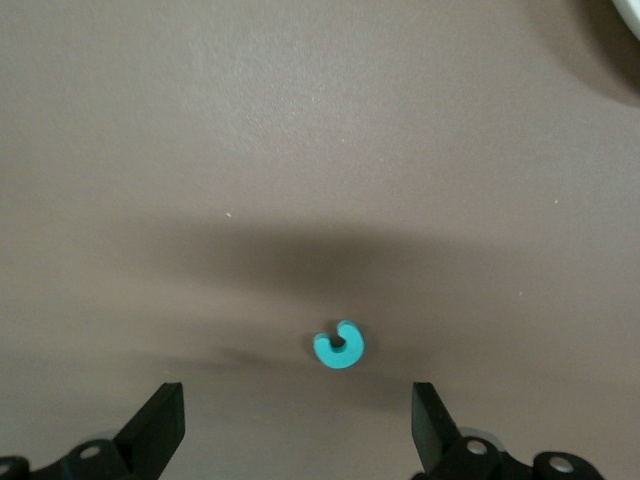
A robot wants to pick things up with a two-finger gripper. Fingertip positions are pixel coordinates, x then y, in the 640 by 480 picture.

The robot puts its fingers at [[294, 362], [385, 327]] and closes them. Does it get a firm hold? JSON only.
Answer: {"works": true}

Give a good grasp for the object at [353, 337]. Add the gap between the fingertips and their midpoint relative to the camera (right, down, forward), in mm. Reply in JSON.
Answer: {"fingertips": [[295, 353], [382, 336]], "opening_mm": 47, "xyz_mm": [8, 53, 203]}

